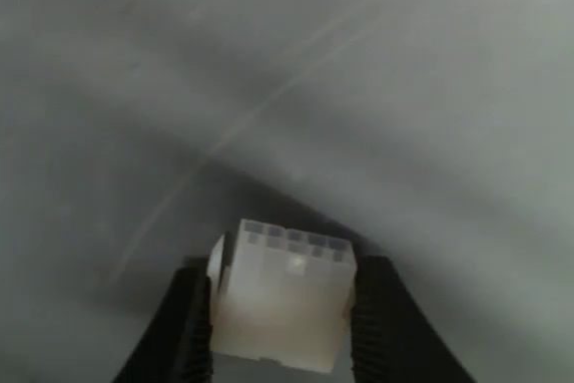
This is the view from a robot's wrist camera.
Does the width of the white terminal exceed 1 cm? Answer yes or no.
yes
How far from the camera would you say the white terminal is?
about 11.6 cm
